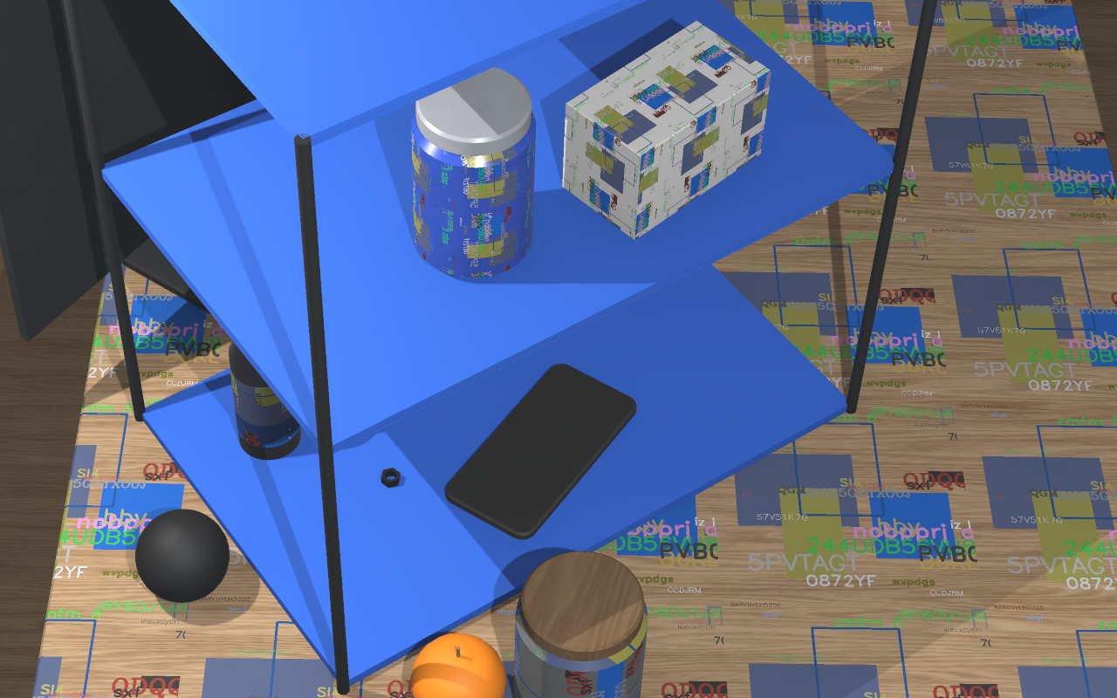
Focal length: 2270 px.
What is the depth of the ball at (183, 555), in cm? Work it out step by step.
Actual span ≈ 6.5 cm
Edge pixels: (135, 555), (229, 555)
Span in pixels = 229 − 135 = 94 px
Depth = focal length × actual span / span in pixels = 2270 × 6.5 / 94 = 157.0 cm
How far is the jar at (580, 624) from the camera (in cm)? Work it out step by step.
Actual span ≈ 8.7 cm
Edge pixels: (516, 624), (647, 624)
Span in pixels = 647 − 516 = 131 px
Depth = focal length × actual span / span in pixels = 2270 × 8.7 / 131 = 150.8 cm
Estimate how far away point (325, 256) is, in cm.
149.7
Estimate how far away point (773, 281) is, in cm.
186.4
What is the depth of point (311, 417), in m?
1.406
